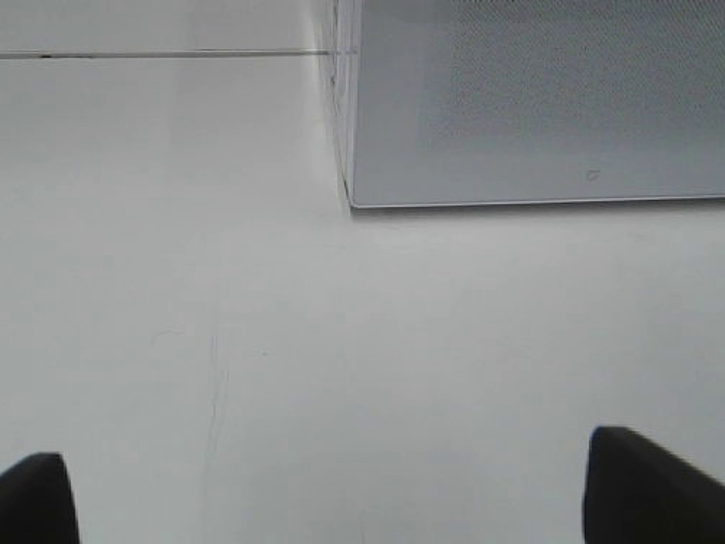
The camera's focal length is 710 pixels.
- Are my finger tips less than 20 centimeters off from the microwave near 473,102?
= No.
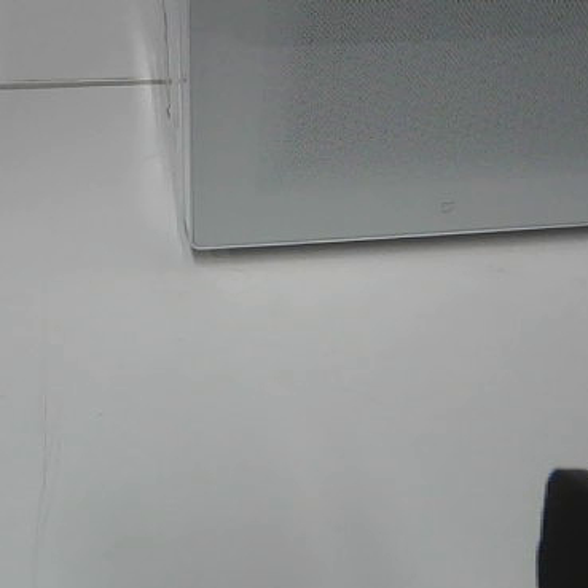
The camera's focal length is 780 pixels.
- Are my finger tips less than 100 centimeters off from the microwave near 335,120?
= Yes.
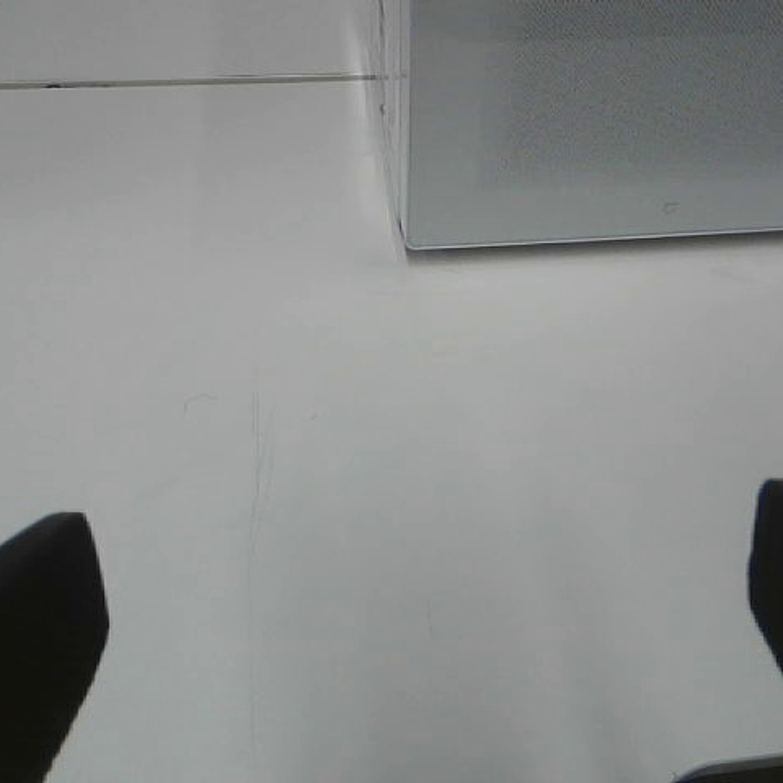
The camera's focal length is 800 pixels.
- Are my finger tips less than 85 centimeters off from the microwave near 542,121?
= Yes.
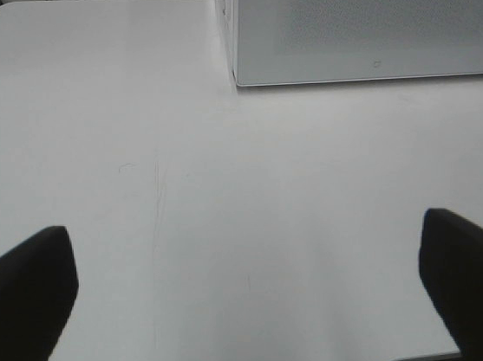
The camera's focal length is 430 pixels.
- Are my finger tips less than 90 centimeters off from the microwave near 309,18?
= Yes.
